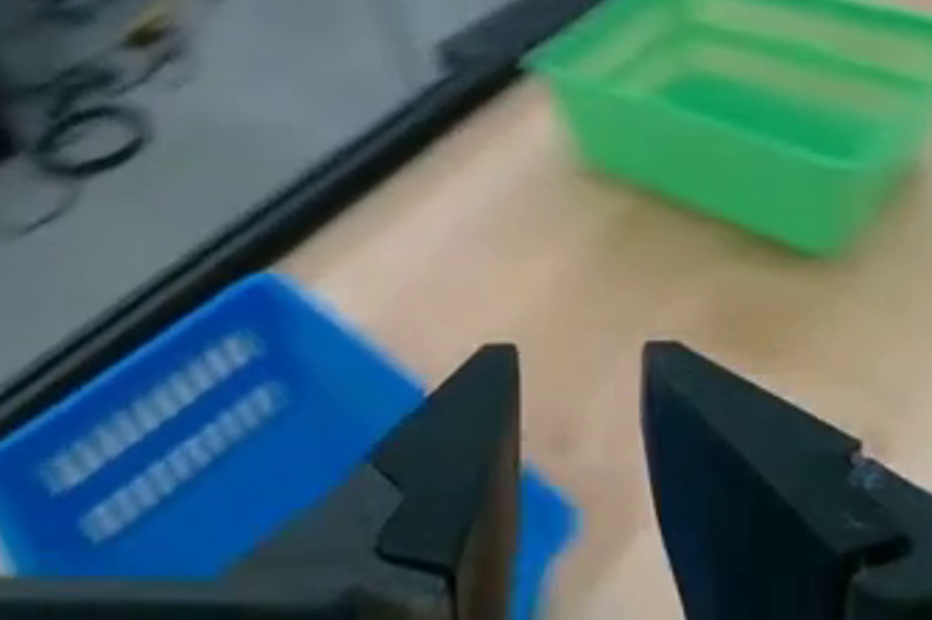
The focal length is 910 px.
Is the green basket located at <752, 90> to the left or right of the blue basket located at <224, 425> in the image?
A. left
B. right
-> B. right
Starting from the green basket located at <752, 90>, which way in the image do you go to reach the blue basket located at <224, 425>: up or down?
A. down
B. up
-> A. down
